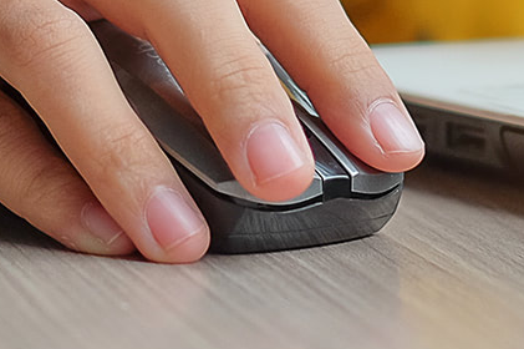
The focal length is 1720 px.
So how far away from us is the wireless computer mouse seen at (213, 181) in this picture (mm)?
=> 359 mm
